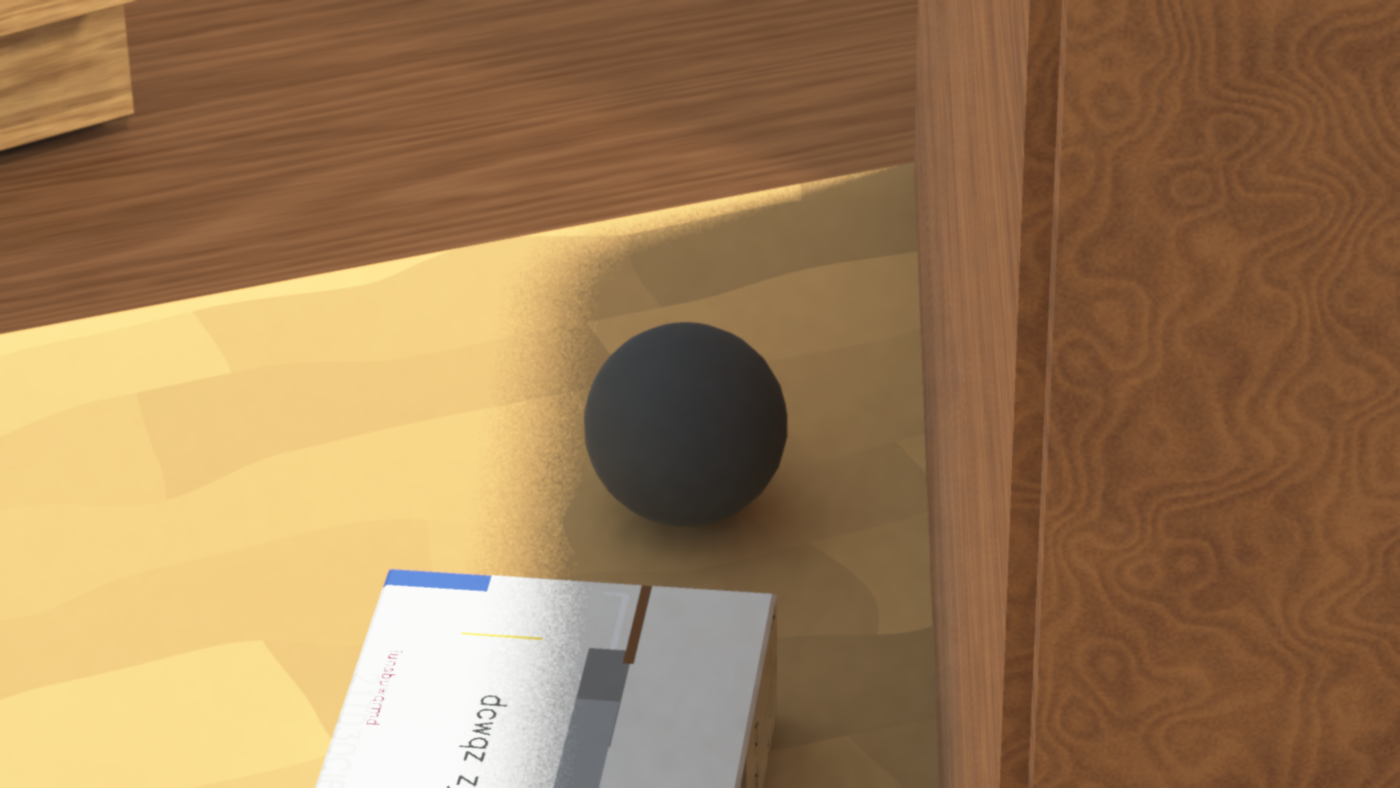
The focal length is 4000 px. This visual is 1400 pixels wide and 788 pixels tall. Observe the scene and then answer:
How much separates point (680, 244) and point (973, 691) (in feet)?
1.053

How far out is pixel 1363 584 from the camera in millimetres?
463

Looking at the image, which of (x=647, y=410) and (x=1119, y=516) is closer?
(x=1119, y=516)

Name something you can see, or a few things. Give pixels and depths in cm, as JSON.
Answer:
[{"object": "ball", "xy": [685, 424], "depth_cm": 76.0}]

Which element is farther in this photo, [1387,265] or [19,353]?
[19,353]

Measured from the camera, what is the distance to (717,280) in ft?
2.838

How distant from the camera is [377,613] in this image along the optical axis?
71.3cm

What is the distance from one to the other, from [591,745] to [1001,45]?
0.713 feet

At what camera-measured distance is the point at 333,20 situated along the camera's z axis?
105.55 inches

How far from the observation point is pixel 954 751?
0.641 metres

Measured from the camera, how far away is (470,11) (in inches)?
105.92

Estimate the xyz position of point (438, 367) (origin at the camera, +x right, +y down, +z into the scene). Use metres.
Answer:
(-0.055, -0.006, 0.836)

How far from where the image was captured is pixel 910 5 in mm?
2692

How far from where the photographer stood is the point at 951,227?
667mm

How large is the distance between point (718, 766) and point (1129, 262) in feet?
0.821

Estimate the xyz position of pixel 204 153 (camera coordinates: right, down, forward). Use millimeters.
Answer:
(-313, -152, 2526)

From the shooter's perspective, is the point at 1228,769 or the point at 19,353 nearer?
the point at 1228,769

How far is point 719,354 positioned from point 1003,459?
283 mm
